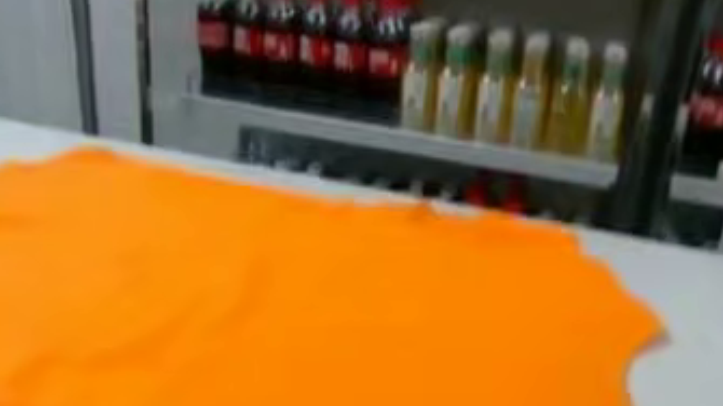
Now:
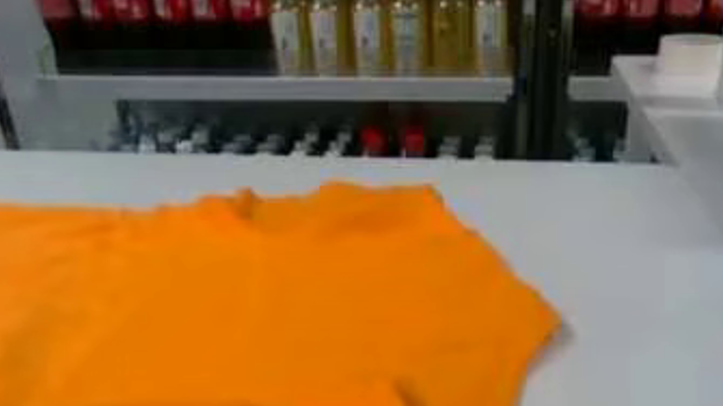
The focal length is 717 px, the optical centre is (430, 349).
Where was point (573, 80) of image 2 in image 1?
[676, 179]
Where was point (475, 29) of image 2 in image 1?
[591, 117]
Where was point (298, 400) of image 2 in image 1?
[442, 399]
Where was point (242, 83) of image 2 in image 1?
[364, 129]
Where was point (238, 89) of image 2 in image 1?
[360, 135]
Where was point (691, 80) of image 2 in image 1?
out of view
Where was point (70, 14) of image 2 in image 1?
[224, 44]
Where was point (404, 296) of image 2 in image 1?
[533, 333]
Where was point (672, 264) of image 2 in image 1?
out of view
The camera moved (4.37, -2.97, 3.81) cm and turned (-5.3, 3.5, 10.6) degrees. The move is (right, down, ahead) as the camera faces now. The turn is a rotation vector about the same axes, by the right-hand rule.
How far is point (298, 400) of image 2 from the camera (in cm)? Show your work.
Same point in image 1: (442, 399)
Lens distortion: small
With the camera's turn undone = (442, 399) rotated by (5.3, -3.5, -10.6) degrees = (401, 334)
Shift in x = 401 - 298 = 103 px
Pixels from centre = 401 - 430 = -29 px
Depth = (focal length * move right - pixels from centre * move ahead) / shift = (717 * 4.37 - (-29) * 3.81) / 103 = (3133.29 - (-110.49)) / 103 = 3243.78 / 103 = 31.5 cm
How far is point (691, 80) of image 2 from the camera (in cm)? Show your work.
Same point in image 1: out of view, so can't triangulate
Estimated depth: about 93.2 cm
